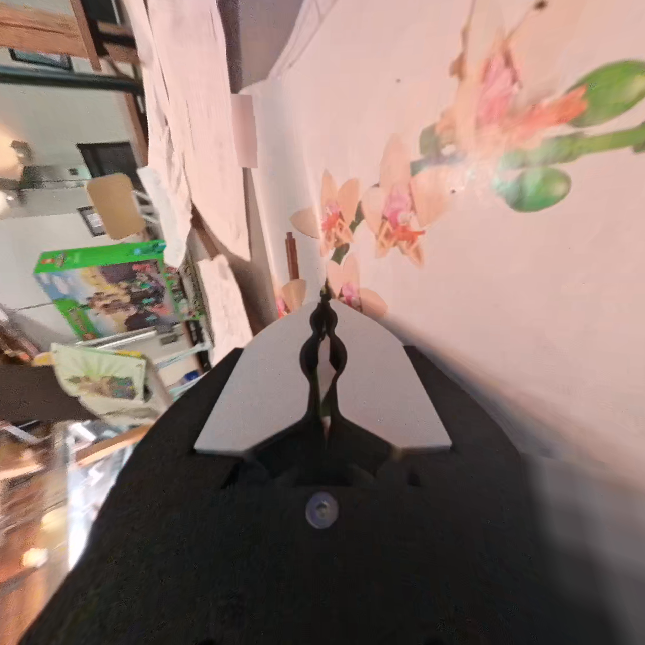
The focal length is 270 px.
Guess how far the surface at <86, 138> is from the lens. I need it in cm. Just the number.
483.3

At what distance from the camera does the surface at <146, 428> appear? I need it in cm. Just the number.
450.6

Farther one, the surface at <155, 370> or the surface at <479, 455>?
surface at <155, 370>

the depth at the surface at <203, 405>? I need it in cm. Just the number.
7.5

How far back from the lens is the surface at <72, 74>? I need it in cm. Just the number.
100.3

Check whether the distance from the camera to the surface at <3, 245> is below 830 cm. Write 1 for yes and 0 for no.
1

